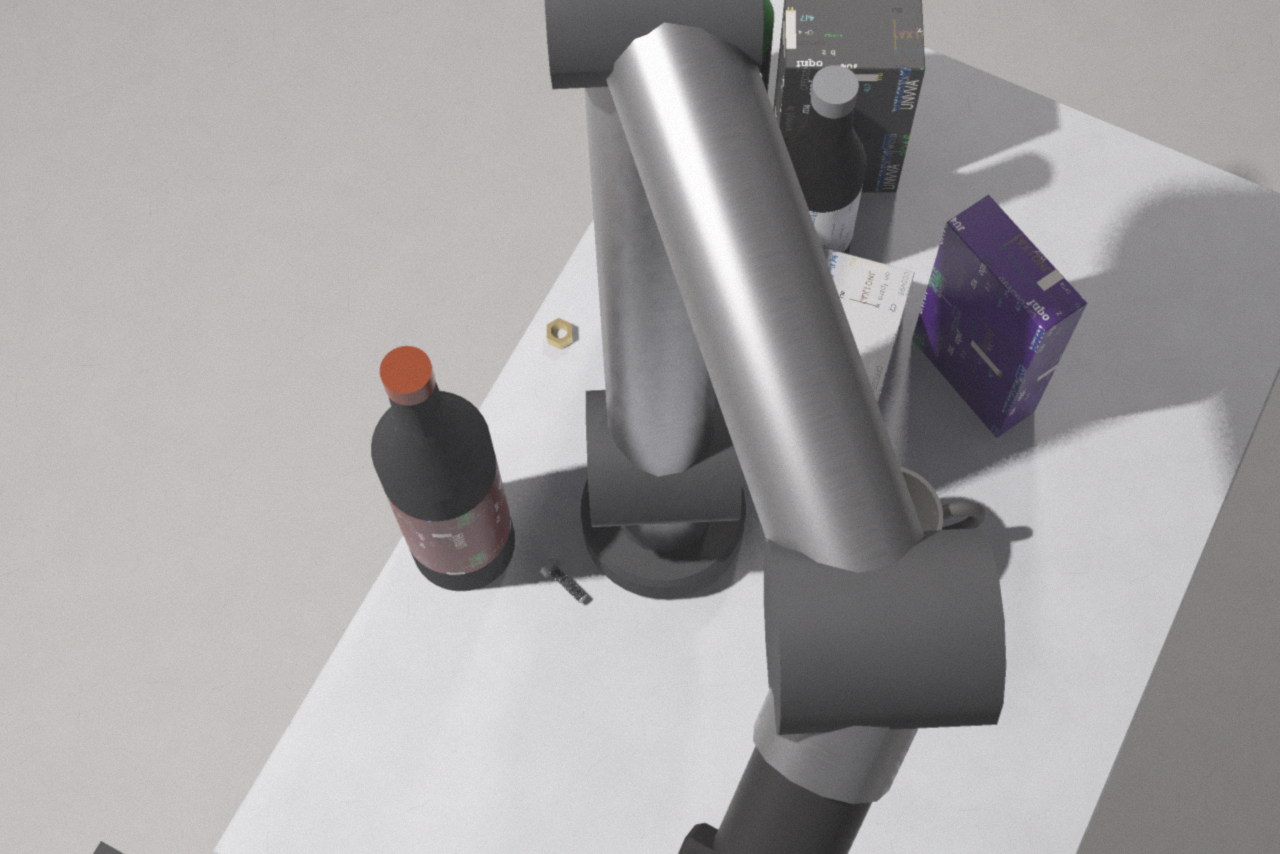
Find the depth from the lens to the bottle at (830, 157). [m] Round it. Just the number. 1.2
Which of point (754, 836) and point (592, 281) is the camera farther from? point (592, 281)
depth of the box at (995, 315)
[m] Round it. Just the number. 1.2
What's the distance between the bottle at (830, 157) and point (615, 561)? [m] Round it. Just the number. 0.3
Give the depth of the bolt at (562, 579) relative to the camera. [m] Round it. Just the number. 1.3
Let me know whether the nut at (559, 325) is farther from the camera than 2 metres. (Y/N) N
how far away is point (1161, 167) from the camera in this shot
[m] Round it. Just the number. 1.4
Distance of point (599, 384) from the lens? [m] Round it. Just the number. 1.3
